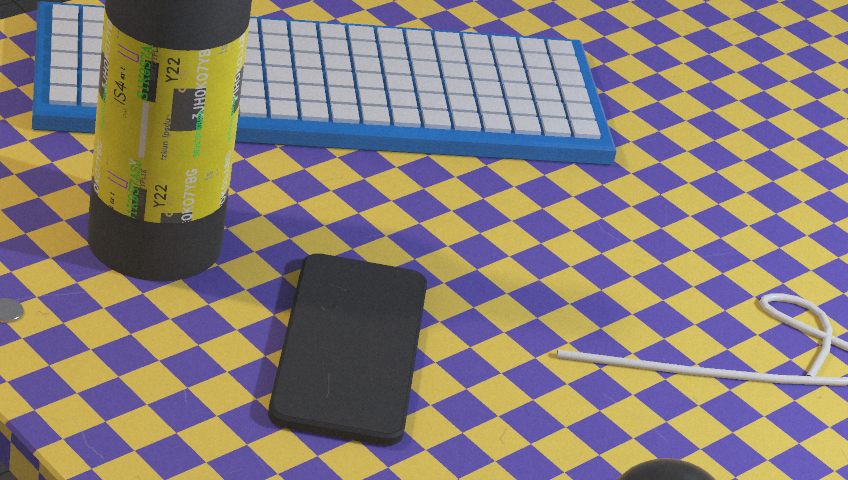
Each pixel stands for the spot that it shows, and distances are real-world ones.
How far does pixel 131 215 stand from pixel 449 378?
0.193m

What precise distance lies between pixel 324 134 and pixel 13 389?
29.6 centimetres

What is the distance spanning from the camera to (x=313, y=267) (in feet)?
4.119

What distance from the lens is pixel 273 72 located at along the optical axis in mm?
1397

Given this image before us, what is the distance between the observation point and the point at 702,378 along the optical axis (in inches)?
48.85

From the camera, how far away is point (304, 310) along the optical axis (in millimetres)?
1223

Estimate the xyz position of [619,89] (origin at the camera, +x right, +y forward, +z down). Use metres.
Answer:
(0.129, 1.477, -0.099)

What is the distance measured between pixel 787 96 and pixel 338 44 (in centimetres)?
30.7

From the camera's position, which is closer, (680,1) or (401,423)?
(401,423)

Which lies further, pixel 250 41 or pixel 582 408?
pixel 250 41

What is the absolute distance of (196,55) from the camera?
3.787ft

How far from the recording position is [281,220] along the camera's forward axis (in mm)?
1301

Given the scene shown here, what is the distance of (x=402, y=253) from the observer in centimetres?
129.3

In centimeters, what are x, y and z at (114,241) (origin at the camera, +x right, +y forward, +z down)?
(-17.0, 122.8, 0.1)

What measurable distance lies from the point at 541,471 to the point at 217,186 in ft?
0.776

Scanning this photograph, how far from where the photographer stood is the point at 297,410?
1.155 metres

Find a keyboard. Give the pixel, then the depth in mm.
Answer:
[365, 88], 1401 mm

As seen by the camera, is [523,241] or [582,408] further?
[523,241]
